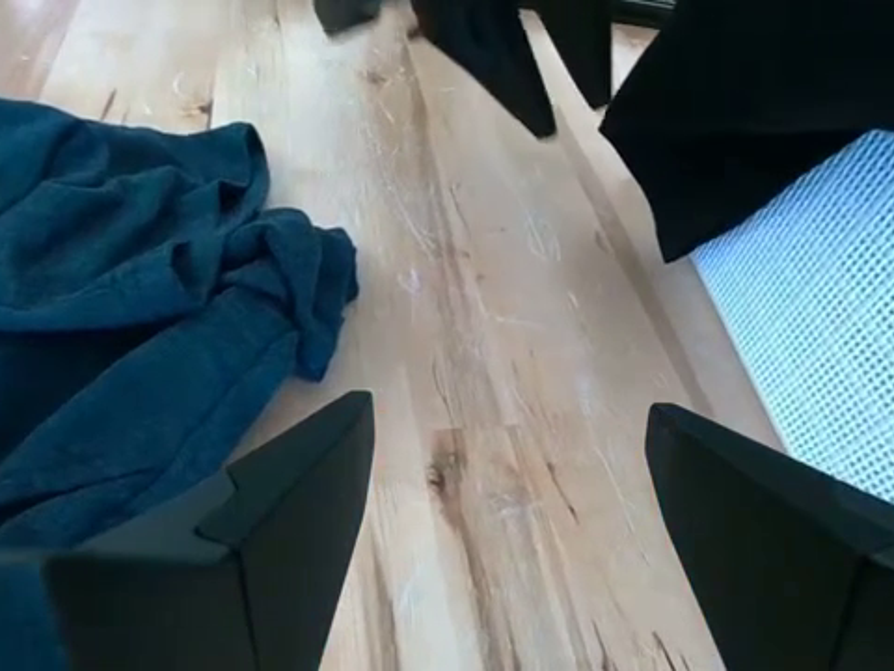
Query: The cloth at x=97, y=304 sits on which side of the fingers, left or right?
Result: left
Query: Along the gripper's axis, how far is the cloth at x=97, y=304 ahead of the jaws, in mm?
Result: 88
